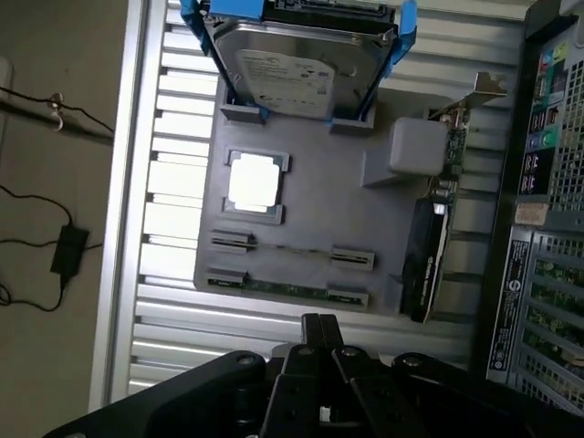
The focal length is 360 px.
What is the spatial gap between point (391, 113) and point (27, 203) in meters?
1.371

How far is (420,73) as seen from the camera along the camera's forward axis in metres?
0.331

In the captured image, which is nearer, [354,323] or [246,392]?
[246,392]

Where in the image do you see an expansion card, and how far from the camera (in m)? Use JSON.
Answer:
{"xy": [430, 265], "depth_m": 0.256}

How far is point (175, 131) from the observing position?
0.341m

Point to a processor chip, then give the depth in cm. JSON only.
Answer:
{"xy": [253, 182], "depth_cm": 31.6}

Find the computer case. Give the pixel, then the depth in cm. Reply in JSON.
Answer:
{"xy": [547, 273], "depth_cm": 28.7}

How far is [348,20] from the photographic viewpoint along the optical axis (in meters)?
0.178

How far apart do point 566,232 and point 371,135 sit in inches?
6.63

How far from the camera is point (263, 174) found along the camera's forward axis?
0.316 metres

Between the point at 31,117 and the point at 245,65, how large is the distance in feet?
1.332

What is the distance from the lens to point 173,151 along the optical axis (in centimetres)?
34.1

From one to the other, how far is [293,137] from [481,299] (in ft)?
0.741

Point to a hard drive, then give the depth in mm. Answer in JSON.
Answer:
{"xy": [301, 63], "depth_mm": 212}

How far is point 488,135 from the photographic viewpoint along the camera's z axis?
1.086 ft

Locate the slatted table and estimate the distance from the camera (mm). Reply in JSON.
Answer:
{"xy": [173, 309], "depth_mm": 349}

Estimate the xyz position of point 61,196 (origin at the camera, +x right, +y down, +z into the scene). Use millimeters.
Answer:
(-797, -93, 1234)

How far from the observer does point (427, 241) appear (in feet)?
0.844

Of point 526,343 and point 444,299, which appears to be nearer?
point 526,343

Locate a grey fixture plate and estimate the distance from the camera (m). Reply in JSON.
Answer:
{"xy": [319, 201], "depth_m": 0.329}

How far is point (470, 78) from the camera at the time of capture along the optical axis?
0.329m

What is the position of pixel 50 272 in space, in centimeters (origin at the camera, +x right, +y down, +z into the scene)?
(-85.0, 17.3, 125.5)

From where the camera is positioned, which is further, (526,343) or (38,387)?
(38,387)
